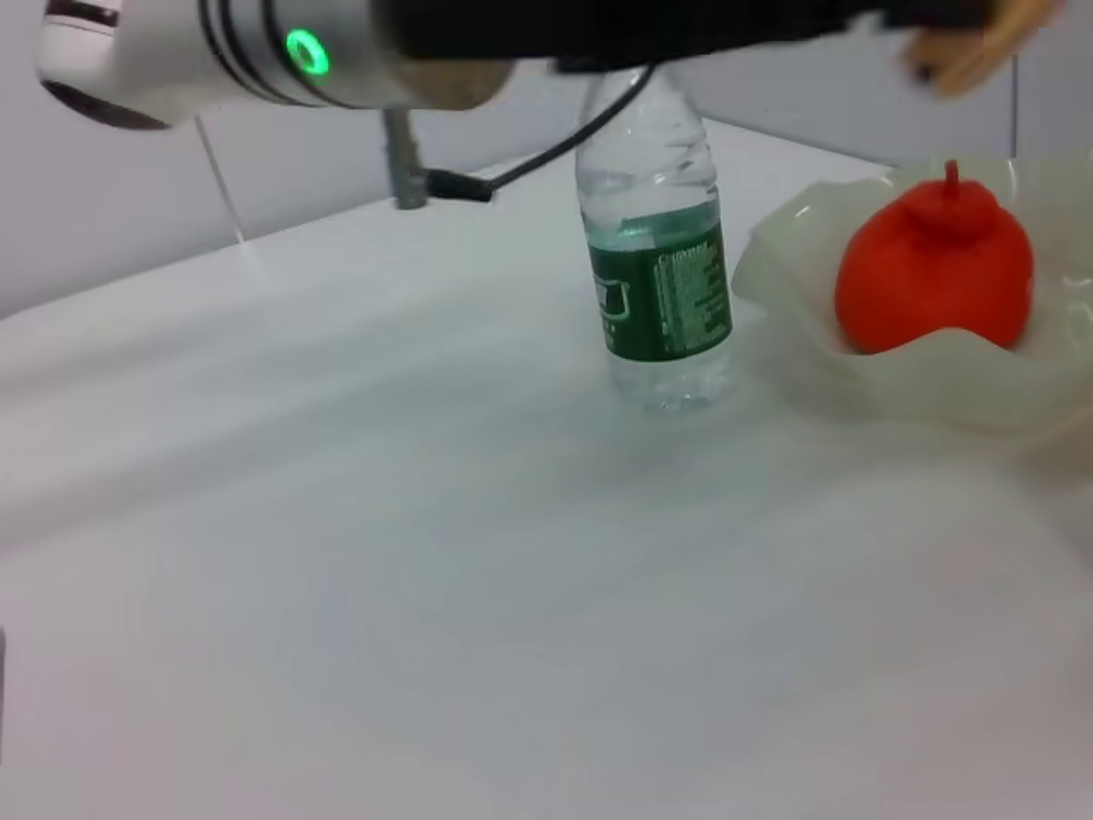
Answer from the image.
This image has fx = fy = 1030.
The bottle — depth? ~41.7 centimetres
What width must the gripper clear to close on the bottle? ~5.7 centimetres
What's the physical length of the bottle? ~13.6 centimetres
